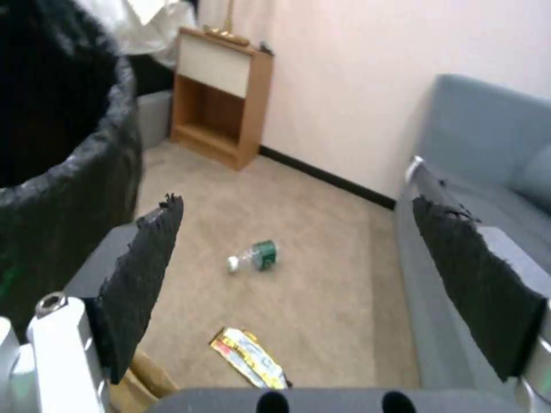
If I'm looking through this camera, how far away is the surface at (524, 116)?

Maybe 1.179 m.

Is the yellow-silver snack wrapper @ (248, 357) less than 1.1 m out from the lens? (Y/N)

Y.

Quick one: depth of the small green-labelled bottle @ (256, 257)?

The camera is 0.845 m from the small green-labelled bottle @ (256, 257).

how far apart the small green-labelled bottle @ (256, 257) and the yellow-silver snack wrapper @ (248, 357)

Somewhere around 0.265 m.

From the camera, how far is the surface at (432, 343)?

Looks like 0.637 m.

